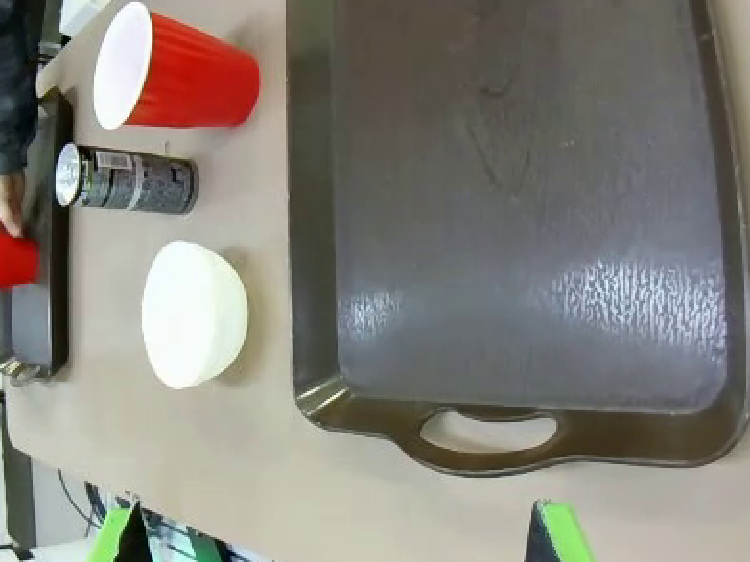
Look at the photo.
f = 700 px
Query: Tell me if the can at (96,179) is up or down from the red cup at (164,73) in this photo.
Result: Down.
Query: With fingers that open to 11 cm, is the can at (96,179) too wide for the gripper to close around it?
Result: No.
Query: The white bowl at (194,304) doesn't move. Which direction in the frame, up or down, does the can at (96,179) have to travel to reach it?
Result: Down.
